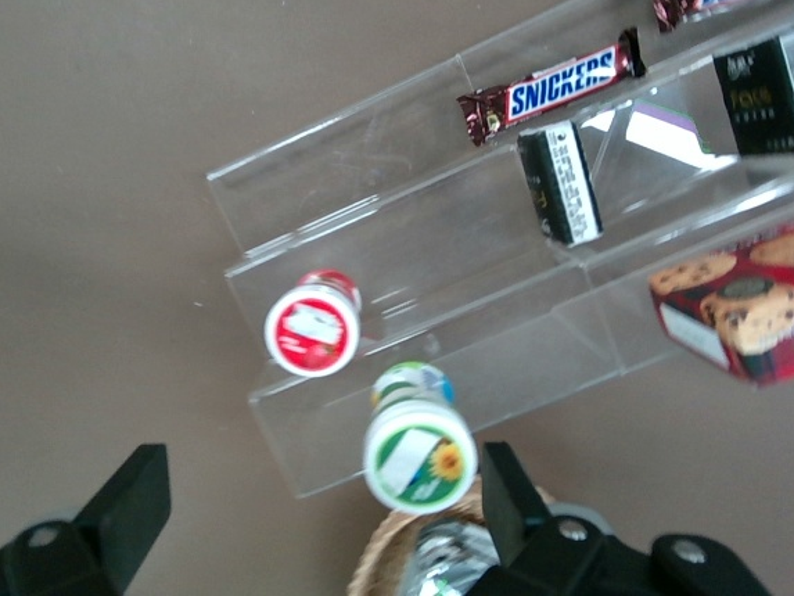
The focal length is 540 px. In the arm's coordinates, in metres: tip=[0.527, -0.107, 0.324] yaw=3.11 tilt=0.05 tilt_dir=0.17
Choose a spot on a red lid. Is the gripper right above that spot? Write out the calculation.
Red lid: pixel (312, 325)
Spot straight below the gripper: (360, 313)
Offset right in the image ≈ -0.028 m
Offset up in the image ≈ -0.005 m
Image right, in the arm's axes = (cos(yaw), sin(yaw)) = (cos(3.11), sin(3.11)) = (-1.000, 0.032)
Image up, in the arm's axes = (-sin(yaw), cos(yaw)) = (-0.032, -1.000)
Move = offset right × image right + offset up × image up = -0.028 × (-1.000, 0.032) + (-0.005) × (-0.032, -1.000) = (0.028, 0.004) m
New position = tip + move = (0.527, -0.107) + (0.028, 0.004) = (0.555, -0.103) m
Length of the move = √(0.028² + 0.004²) = 0.028 m
Lined up (within 0.02 m)? 0.028 ≥ 0.02, so no
